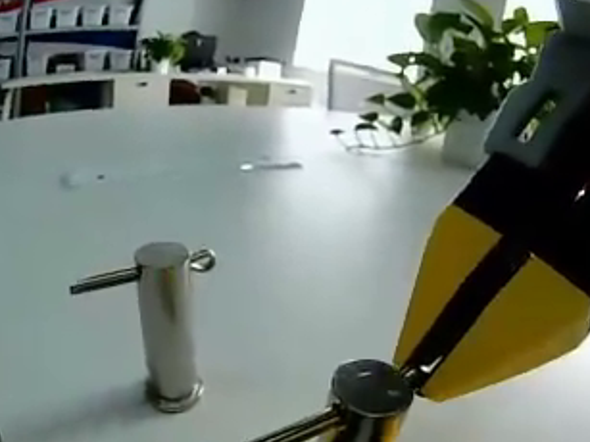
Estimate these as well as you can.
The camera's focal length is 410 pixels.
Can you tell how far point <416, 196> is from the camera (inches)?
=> It's 18.9 in away.
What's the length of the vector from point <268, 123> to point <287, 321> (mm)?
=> Roughly 680 mm.
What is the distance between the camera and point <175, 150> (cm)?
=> Around 53.7 cm.
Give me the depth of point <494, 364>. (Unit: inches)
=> Close to 3.2 in.
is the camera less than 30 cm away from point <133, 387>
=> Yep
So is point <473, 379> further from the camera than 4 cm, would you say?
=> Yep
